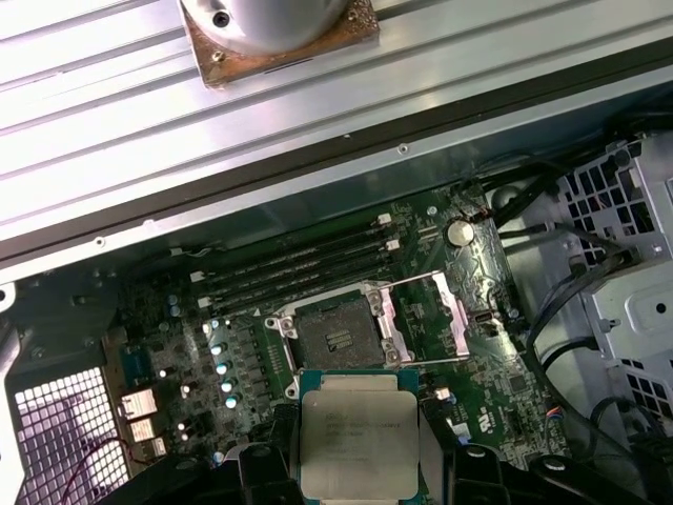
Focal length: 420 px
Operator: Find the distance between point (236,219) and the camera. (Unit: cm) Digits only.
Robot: 24.9
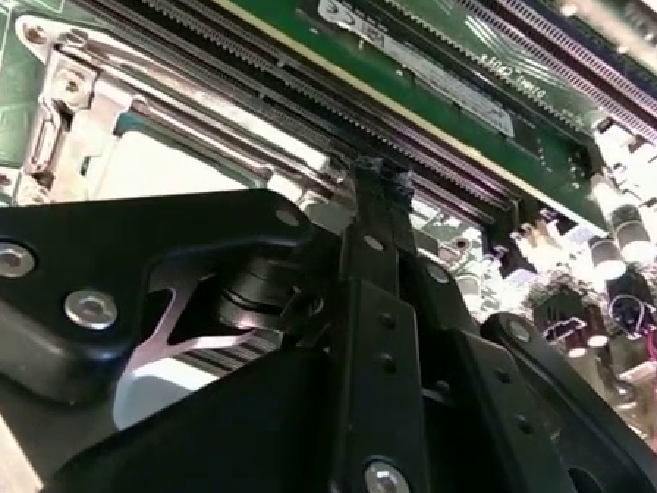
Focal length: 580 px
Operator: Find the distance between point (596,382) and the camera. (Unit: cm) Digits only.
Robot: 18.7
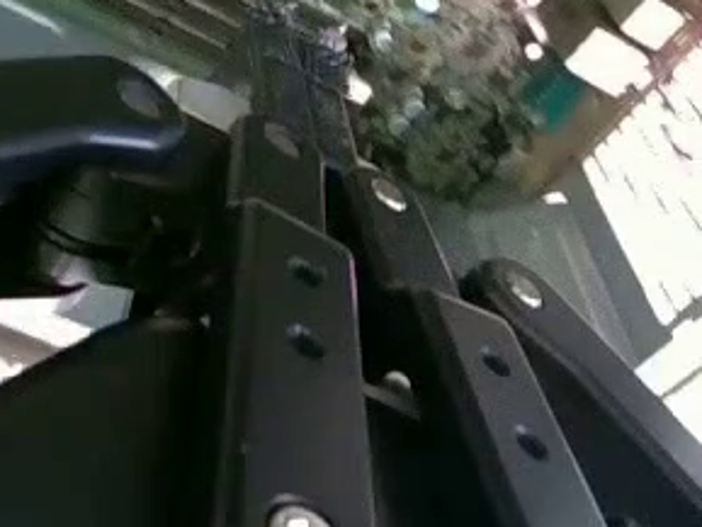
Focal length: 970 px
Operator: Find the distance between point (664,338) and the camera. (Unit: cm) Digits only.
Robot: 29.0
